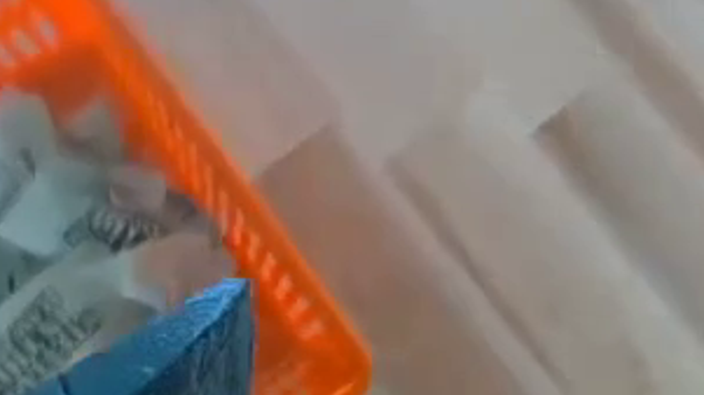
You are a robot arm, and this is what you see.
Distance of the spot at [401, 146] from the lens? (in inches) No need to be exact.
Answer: 10 in
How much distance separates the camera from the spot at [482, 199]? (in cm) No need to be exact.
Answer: 25 cm
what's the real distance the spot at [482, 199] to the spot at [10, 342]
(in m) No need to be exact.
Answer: 0.15 m
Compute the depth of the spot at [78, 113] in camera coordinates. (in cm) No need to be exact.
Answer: 24 cm
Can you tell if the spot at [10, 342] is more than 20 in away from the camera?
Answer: no
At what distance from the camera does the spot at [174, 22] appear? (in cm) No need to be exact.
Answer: 26 cm
